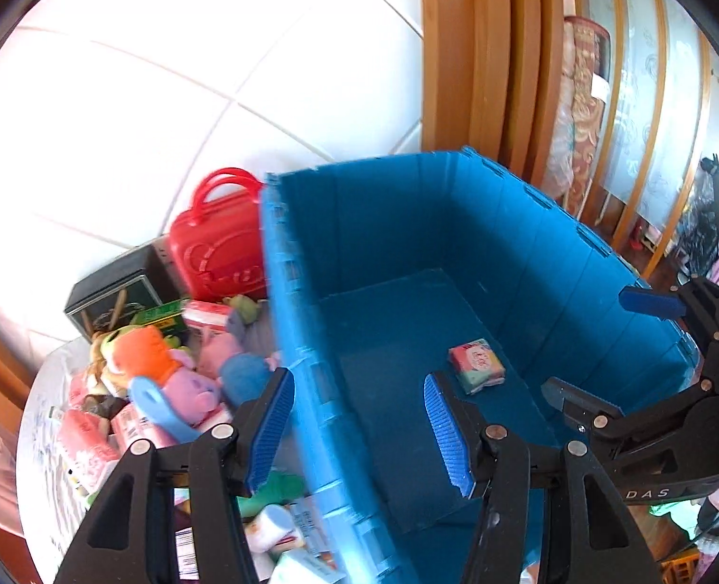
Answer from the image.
Input: What's the range from the camera to the deep blue crate located at (523,245) in mm? No need to be exact. Write numbers in words.
Output: Four hundred twenty-two millimetres.
Input: What's the range from the camera to the red plastic case located at (219,245) in mm? No need to be exact. Write numbers in words.
Output: Five hundred three millimetres.
Input: What's the range from the camera to the dark box located at (110,297) in mm? No need to be exact. Write numbers in words.
Output: Four hundred sixty-seven millimetres.
Input: What's the range from the camera to the small colourful packet located at (477,366) in mm? No need to be exact. Write numbers in words.
Output: Four hundred fifty-two millimetres.
Input: What's the range from the camera to pixel (142,225) in mm? No need to be exact. Write numbers in words.
Output: Five hundred thirty-two millimetres.
Input: What's the range from the camera to pixel (194,86) in mm? No need to be exact. Write numbers in words.
Output: Four hundred six millimetres.
Input: How far is pixel (117,260) from where the picture was taken in mm? No need to be exact. Write numbers in words.
Output: Five hundred twenty-one millimetres.
